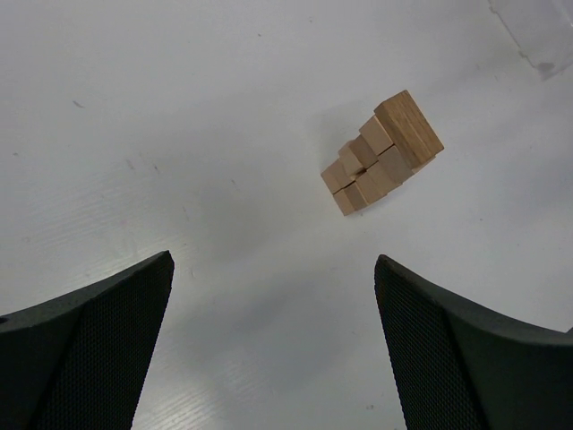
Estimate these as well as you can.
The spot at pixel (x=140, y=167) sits 39 centimetres from the camera.
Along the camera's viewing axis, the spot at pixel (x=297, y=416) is 37 centimetres out.
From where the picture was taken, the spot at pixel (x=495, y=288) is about 47 centimetres away.
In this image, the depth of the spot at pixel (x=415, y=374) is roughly 10 centimetres.
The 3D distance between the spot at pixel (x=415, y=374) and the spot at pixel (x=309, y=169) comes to 35 centimetres.
